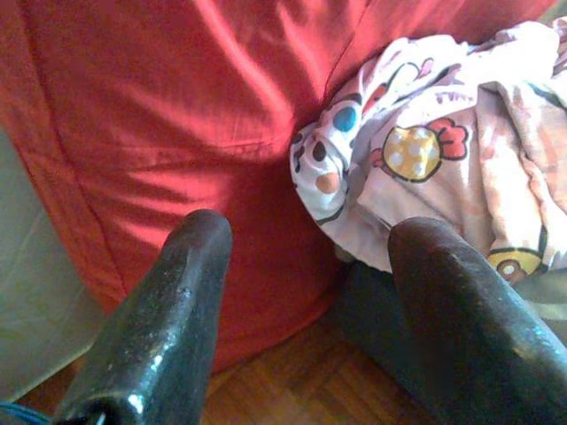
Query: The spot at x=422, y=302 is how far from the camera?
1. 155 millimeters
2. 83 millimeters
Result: 2
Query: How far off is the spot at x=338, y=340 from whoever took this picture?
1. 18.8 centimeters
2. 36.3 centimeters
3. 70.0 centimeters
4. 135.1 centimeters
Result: 3
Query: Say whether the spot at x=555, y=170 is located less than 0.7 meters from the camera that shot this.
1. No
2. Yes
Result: 2
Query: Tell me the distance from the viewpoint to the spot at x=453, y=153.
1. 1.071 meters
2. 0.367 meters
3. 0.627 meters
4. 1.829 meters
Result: 2
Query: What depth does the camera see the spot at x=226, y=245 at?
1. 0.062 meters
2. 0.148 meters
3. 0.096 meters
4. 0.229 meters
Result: 3
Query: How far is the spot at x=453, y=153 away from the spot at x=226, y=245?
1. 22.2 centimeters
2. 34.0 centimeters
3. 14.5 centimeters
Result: 2
